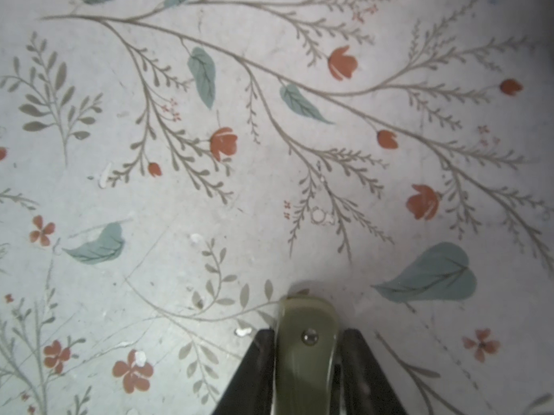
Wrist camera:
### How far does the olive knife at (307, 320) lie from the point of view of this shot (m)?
That's 0.092 m.

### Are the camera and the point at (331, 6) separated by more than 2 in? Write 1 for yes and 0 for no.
1

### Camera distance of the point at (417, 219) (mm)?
It's 92 mm away.

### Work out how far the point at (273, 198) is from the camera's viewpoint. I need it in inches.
About 4.1 in.

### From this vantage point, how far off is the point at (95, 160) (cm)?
12.2 cm, roughly.

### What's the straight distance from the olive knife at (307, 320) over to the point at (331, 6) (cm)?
That's roughly 10.7 cm.

